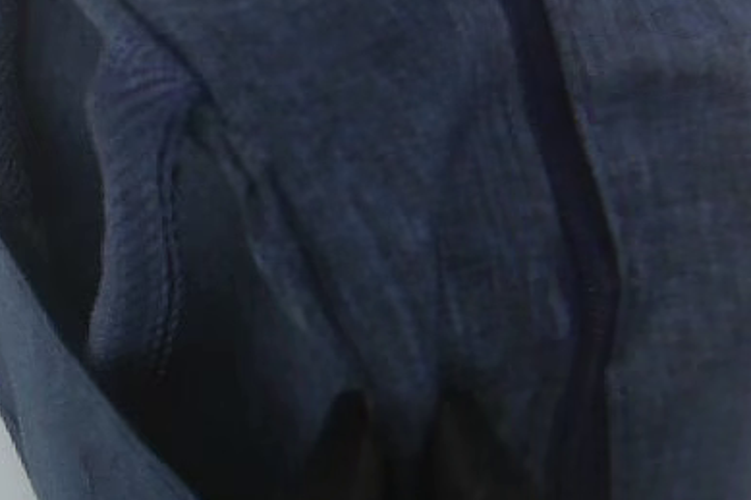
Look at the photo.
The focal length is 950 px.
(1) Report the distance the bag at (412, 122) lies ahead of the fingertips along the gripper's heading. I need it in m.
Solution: Approximately 0.009 meters
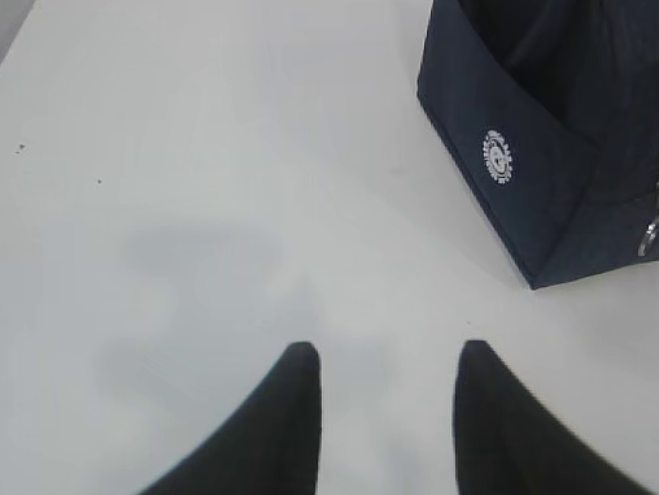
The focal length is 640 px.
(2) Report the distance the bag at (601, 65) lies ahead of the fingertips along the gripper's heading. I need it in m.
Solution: Approximately 0.209 meters
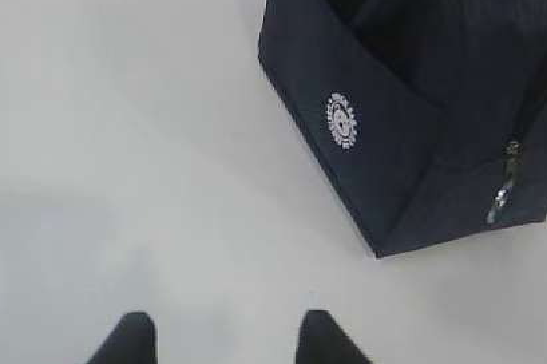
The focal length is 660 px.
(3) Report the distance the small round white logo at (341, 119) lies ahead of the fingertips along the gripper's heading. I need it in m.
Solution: Approximately 0.287 meters
